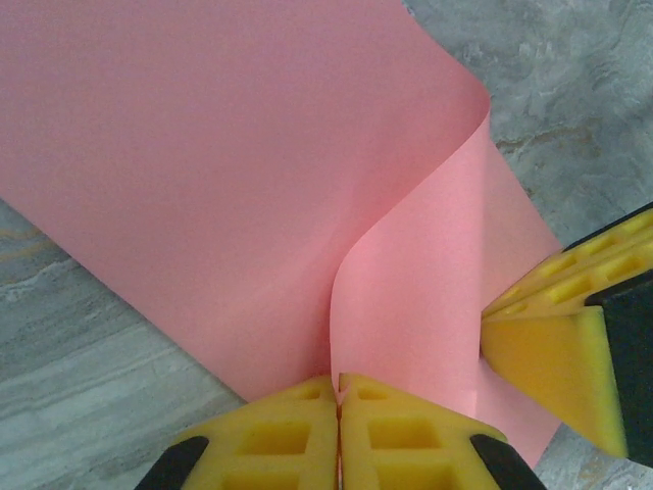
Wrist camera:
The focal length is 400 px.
Operator: Which is closest to the camera between the spot at pixel 61,44 and the spot at pixel 436,263?
Robot: spot at pixel 61,44
Operator: Which is closest to the camera between the spot at pixel 494,308 and the spot at pixel 303,199?
Robot: spot at pixel 303,199
Operator: Which is closest to the camera between the spot at pixel 165,19 and the spot at pixel 418,349?
Robot: spot at pixel 165,19
